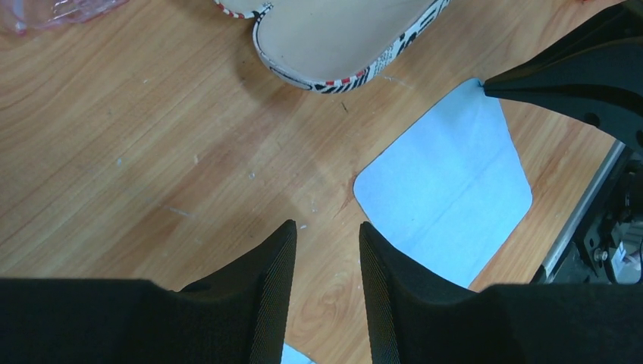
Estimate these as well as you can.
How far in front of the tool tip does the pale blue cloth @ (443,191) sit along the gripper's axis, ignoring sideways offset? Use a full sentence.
The fingertips would come level with the pale blue cloth @ (443,191) after a forward move of 6.3 cm.
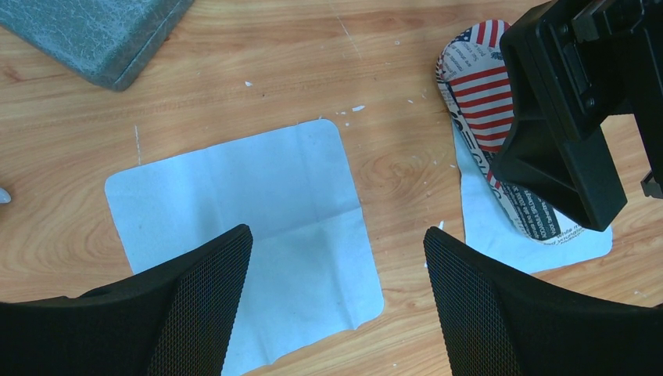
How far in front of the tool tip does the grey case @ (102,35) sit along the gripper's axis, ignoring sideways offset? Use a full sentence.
The fingertips would come level with the grey case @ (102,35) after a forward move of 6.7 cm.
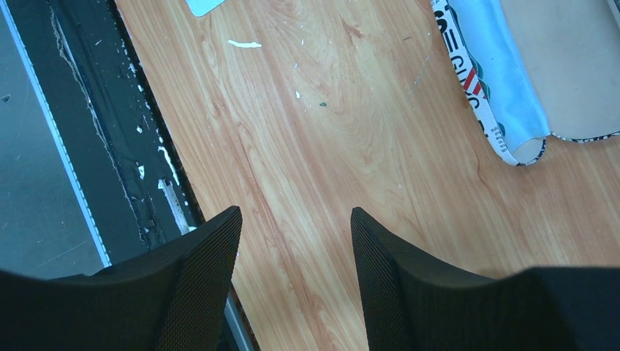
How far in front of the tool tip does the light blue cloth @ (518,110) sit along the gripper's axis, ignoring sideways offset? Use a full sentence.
The fingertips would come level with the light blue cloth @ (518,110) after a forward move of 10.3 cm.
